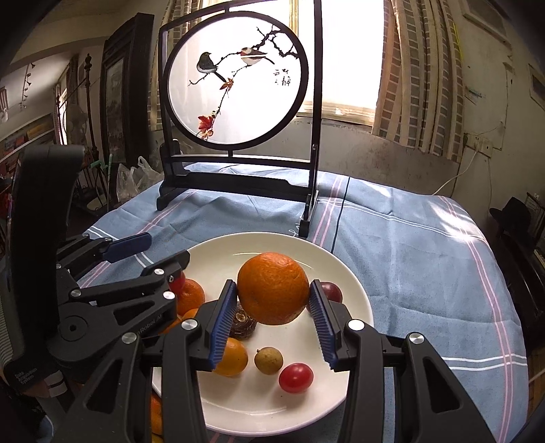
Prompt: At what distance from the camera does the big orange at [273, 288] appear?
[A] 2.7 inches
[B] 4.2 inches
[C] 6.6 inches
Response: B

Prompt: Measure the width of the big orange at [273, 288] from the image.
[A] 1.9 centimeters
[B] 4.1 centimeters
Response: B

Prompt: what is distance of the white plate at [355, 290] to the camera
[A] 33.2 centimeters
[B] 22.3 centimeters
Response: B

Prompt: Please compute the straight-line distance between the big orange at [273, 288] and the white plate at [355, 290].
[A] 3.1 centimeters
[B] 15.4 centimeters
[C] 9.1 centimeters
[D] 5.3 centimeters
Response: B

